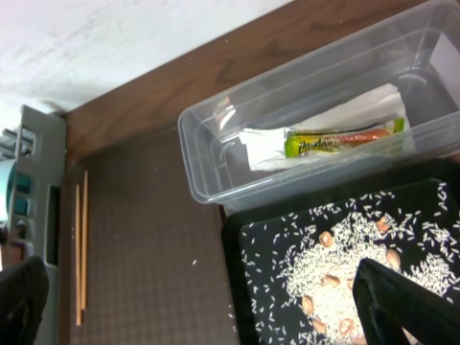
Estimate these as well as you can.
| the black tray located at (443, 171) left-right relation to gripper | Right. |
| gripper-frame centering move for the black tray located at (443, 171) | Right: 10.6 in, down: 2.7 in. |
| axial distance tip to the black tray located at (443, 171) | 9.3 in. |
